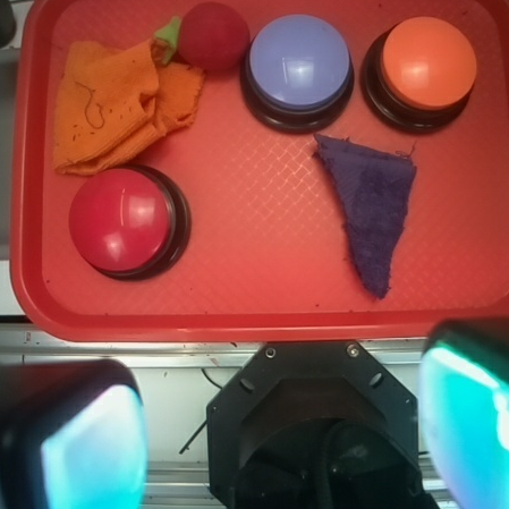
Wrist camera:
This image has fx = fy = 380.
Input: Tell me the distance from the viewpoint to the orange button at (427, 70). Give it in cm. Tell me briefly.
Output: Depth: 27.9 centimetres.
Input: Let me check the distance from the folded orange cloth at (116, 104) to the red ball at (213, 36). Give it in cm. Tell me briefly.
Output: About 9.4 centimetres apart.
Input: Let's figure out how wide the purple button at (299, 68) is. Give it in cm. Tell me briefly.
Output: Roughly 8.2 centimetres.
